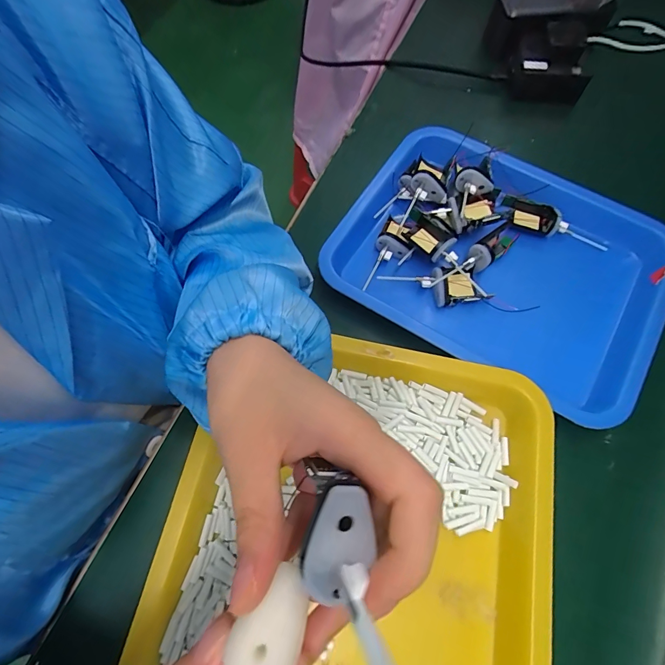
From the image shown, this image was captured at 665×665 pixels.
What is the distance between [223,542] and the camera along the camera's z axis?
266 mm

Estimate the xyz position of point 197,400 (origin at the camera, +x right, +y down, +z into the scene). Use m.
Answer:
(-0.079, 0.040, 0.215)

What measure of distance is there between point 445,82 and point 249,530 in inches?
21.39

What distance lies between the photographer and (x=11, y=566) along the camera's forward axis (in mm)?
185

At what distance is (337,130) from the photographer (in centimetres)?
97.7

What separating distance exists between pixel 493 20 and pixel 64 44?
1.804ft

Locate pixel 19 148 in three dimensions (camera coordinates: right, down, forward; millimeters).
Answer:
(-127, -74, 155)

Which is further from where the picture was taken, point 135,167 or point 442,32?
point 442,32

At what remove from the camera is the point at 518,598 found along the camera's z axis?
260 millimetres

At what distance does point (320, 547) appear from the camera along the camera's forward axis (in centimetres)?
11.0

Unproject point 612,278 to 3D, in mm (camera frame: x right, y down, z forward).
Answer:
(269, -50, 377)

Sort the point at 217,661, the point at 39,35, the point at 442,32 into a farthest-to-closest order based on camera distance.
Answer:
1. the point at 442,32
2. the point at 39,35
3. the point at 217,661

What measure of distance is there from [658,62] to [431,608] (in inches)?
24.26

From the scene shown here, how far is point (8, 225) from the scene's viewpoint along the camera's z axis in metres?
0.14

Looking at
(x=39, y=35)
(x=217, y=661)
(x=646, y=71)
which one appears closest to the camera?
(x=217, y=661)

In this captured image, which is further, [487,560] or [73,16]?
[487,560]

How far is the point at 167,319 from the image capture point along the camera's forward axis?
0.24m

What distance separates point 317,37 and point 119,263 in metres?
0.96

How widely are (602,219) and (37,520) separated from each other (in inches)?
19.83

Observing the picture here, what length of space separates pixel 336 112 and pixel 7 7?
0.91 meters

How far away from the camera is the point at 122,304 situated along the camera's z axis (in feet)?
0.69

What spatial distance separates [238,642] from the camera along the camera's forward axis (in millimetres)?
108

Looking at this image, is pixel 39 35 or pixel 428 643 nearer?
pixel 39 35
